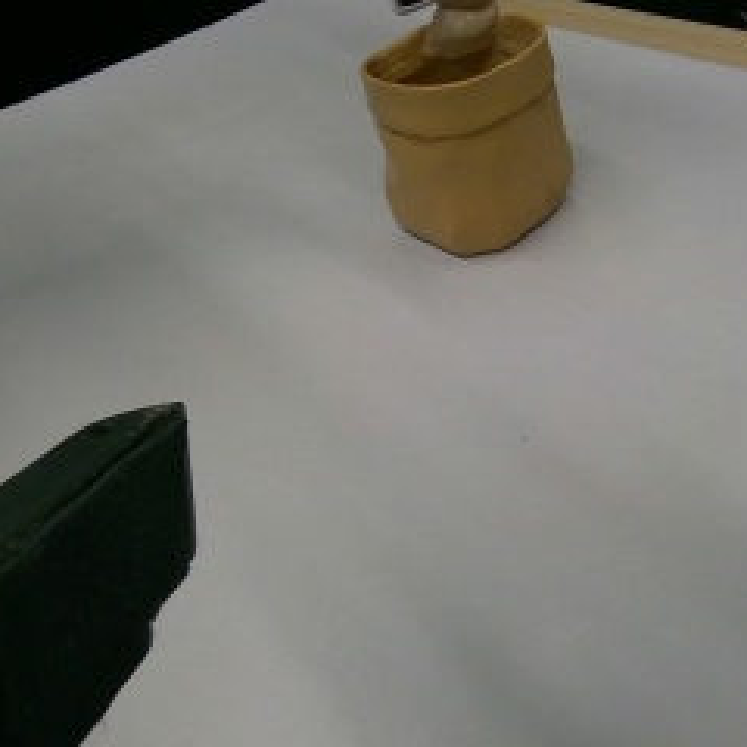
the tan pouch at (471, 122) width (real)	2.9 inches
the tan pouch at (471, 122) range from camera	10.0 inches
